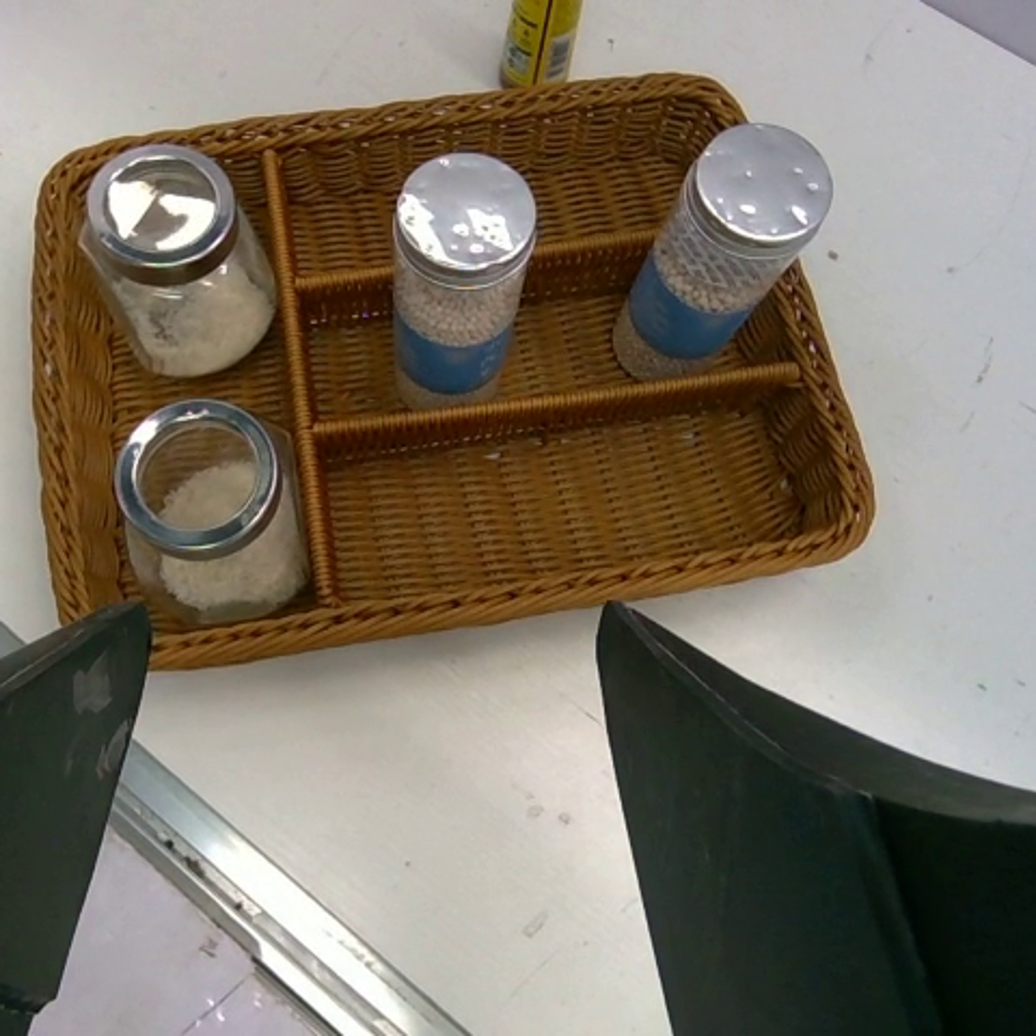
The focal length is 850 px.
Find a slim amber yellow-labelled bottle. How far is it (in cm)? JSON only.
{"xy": [532, 48], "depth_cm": 50.6}
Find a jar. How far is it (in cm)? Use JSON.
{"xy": [169, 238], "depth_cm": 38.6}
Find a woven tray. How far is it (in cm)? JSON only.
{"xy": [590, 486], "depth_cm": 46.6}
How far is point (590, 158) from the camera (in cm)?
51.9
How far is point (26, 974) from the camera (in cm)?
10.5
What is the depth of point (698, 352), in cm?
43.6
